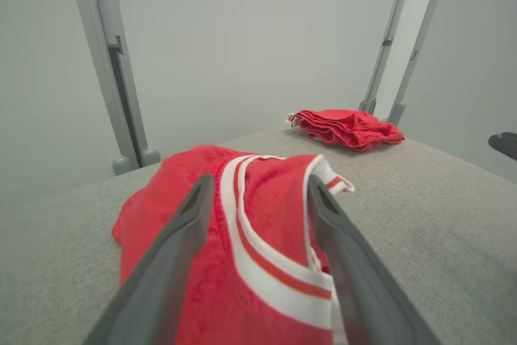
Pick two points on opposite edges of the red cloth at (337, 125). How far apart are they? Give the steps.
Physical size ~ 20.7 cm
Opposite edges: (290, 114), (401, 141)
Size in the image = sqrt((401 - 290)**2 + (141 - 114)**2) = 114 px
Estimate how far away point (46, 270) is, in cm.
17.4
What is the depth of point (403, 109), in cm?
110.8
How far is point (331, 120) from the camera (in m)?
0.378
